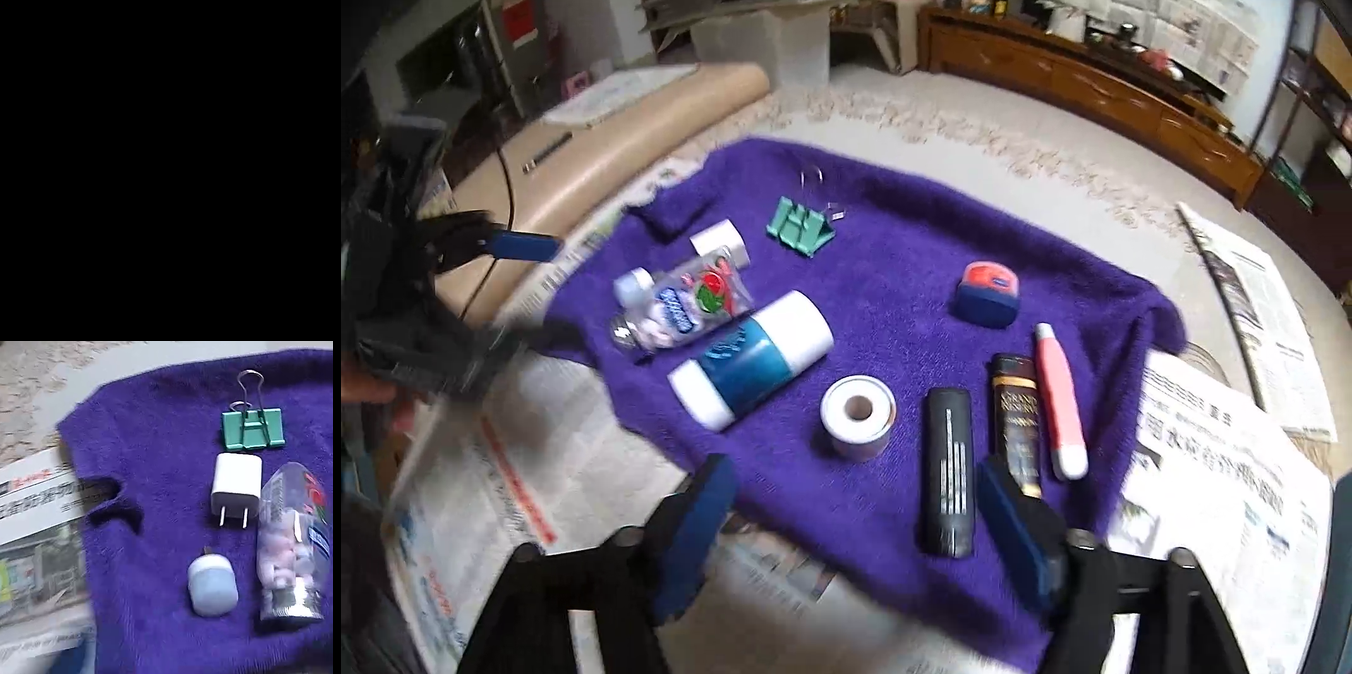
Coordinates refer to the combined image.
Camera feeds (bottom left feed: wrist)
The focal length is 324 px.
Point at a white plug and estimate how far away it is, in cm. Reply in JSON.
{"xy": [234, 489], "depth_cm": 17.0}
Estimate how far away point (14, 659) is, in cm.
15.3
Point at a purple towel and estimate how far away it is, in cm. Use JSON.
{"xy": [199, 664], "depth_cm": 12.1}
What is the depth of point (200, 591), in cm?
14.9
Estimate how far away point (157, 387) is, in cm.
22.0
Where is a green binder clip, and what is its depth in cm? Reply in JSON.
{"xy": [252, 428], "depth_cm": 21.0}
